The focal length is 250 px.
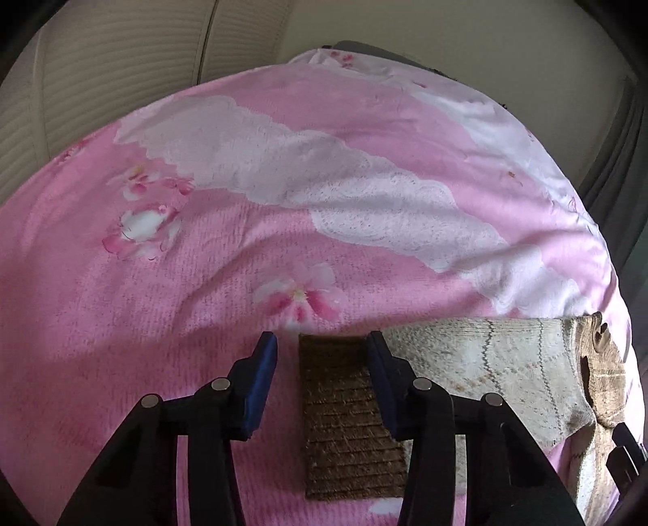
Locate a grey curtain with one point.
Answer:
[615,162]

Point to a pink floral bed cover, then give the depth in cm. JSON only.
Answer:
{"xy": [243, 259], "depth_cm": 15.4}

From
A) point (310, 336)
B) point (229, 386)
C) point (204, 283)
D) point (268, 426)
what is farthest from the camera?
point (204, 283)

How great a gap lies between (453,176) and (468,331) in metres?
0.219

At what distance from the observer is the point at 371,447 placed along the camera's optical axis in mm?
89

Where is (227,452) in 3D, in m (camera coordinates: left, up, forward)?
(0.024, -0.047, 0.049)

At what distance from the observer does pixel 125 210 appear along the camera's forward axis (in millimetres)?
153

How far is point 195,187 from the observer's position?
19.0 centimetres

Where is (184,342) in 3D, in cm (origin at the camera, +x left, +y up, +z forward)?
(7.4, -3.7, 11.6)

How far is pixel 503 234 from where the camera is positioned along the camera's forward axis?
24.4cm

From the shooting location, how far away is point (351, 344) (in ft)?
0.385

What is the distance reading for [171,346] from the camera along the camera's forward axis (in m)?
0.113

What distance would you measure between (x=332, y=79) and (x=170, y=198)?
1.263ft

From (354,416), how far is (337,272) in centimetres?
8.9

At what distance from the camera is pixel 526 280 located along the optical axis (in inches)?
8.29

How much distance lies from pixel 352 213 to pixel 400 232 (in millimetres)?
42

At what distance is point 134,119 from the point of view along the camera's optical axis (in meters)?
0.212

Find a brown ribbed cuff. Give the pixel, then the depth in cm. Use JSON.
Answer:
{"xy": [348, 412], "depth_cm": 9.9}

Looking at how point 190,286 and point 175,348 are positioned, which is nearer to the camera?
point 175,348

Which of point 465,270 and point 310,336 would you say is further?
point 465,270
